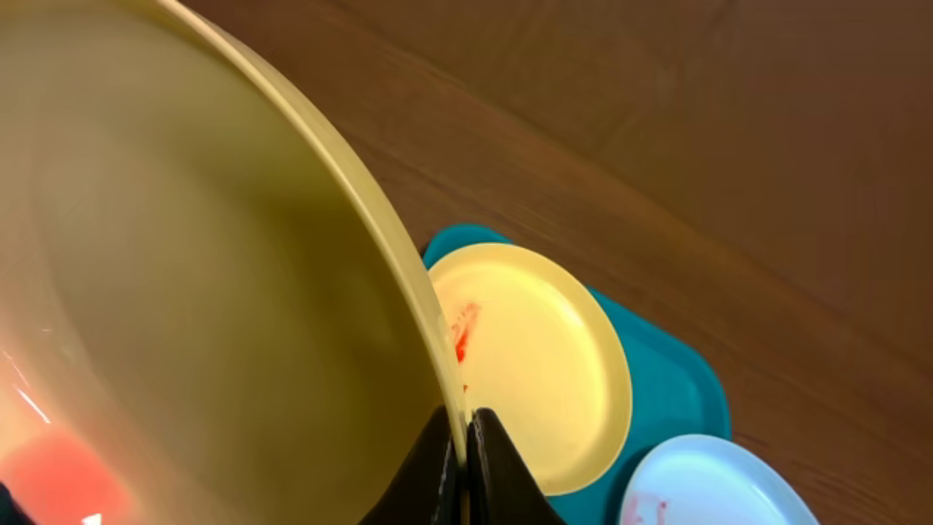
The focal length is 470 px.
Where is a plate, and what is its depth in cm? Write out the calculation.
Pixel: (532, 333)
Edge pixels: (508, 246), (575, 489)
Size in pixels = sqrt((575 - 508)^2 + (489 - 246)^2) = 252 px
Actual size: about 18.2 cm
Depth = focal length * actual size / size in pixels = 470 * 18.2 / 252 = 33.9 cm
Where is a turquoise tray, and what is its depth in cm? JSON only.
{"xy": [678, 395], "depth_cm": 41.2}
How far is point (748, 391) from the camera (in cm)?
46.7
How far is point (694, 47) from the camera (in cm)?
44.6
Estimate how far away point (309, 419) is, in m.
0.121
